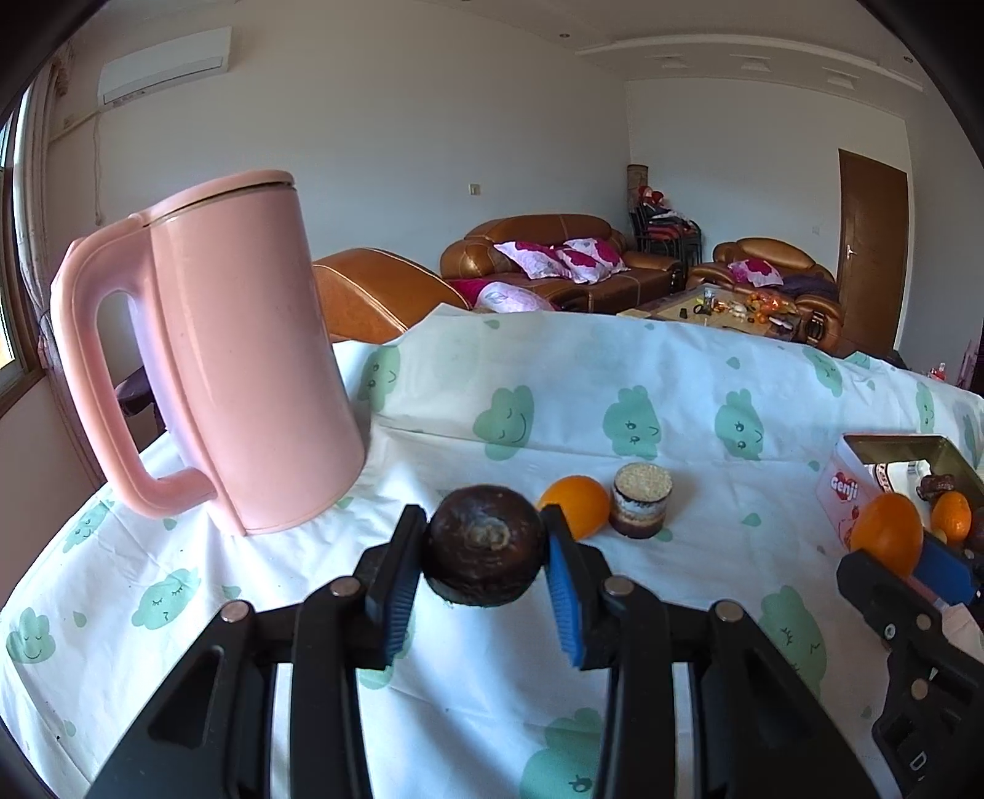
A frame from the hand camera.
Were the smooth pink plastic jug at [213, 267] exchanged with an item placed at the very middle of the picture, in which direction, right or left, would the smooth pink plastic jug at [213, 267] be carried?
Right.
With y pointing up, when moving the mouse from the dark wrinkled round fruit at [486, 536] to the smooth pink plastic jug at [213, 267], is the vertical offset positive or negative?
Positive.
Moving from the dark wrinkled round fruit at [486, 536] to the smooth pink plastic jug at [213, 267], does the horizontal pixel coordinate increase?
No.
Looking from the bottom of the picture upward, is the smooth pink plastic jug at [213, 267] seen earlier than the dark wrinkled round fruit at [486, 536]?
No.
